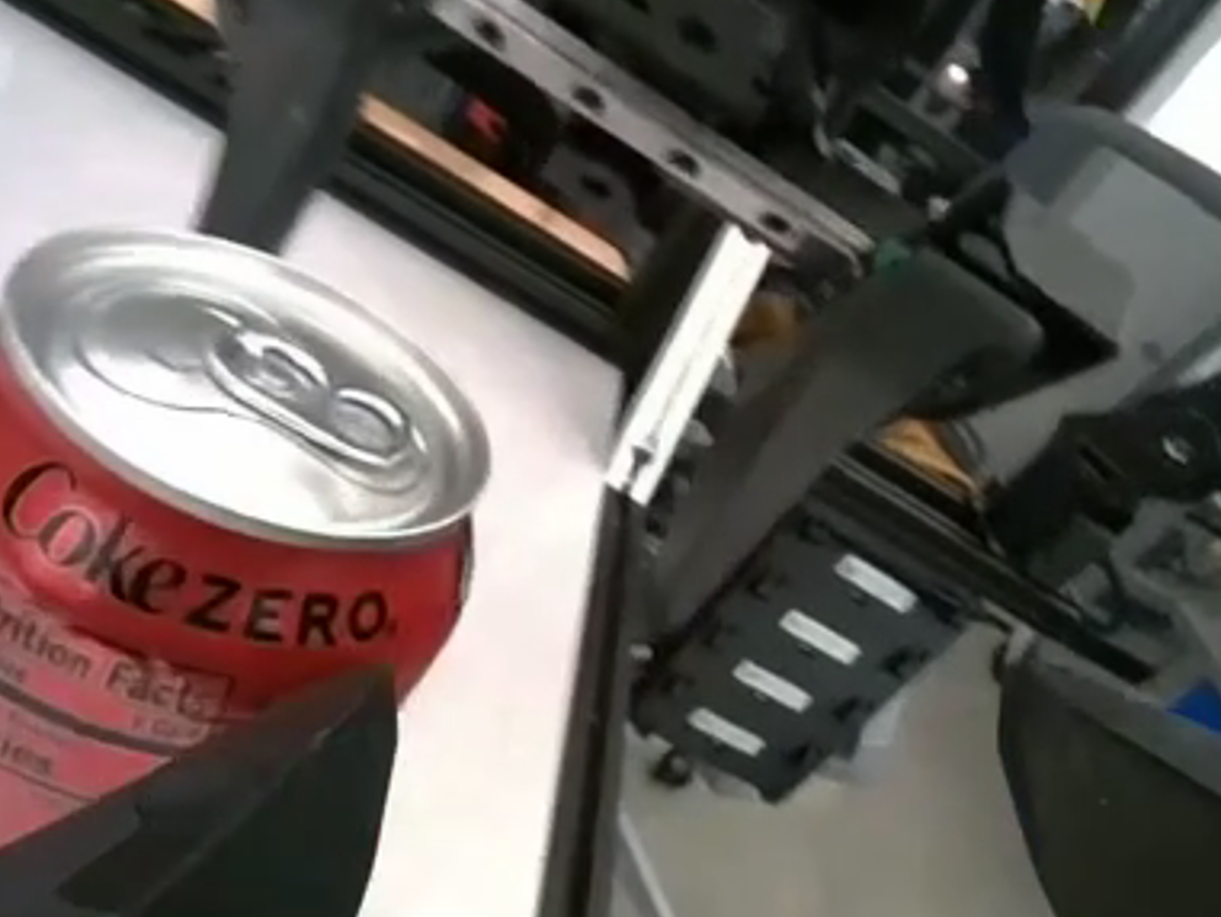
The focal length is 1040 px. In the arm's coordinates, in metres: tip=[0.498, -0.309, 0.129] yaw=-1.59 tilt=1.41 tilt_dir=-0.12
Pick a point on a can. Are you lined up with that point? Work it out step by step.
Can: at (155, 655)
Going straight down, the gripper lands: below the image
Error right in the image ≈ -0.050 m
Error up in the image ≈ -0.011 m, ignoring height (the point only appears above the landing spot because of the viewpoint)
Image right, in the arm's axes = (cos(yaw), sin(yaw)) = (cos(-1.59), sin(-1.59)) = (-0.019, -1.000)
Image up, in the arm's axes = (-sin(yaw), cos(yaw)) = (1.000, -0.019)
Move = error right × image right + error up × image up = -0.050 × (-0.019, -1.000) + (-0.011) × (1.000, -0.019) = (-0.010, 0.050) m
New position = tip + move = (0.498, -0.309) + (-0.010, 0.050) = (0.488, -0.259) m
Distance to move = √((-0.010)² + 0.050²) = 0.051 m
Lined up (within 0.02 m)? 0.051 ≥ 0.02, so no
